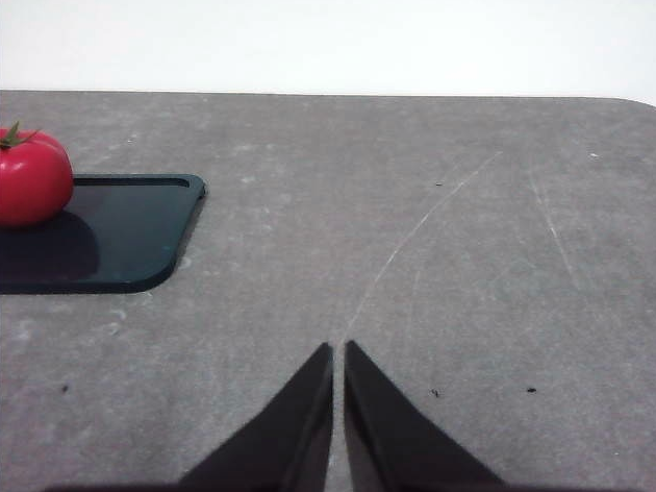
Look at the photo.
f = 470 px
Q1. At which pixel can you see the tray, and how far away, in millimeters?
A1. (120,241), 355 mm

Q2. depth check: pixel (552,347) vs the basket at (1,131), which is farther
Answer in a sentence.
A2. I can't tell, because I don't see any basket.

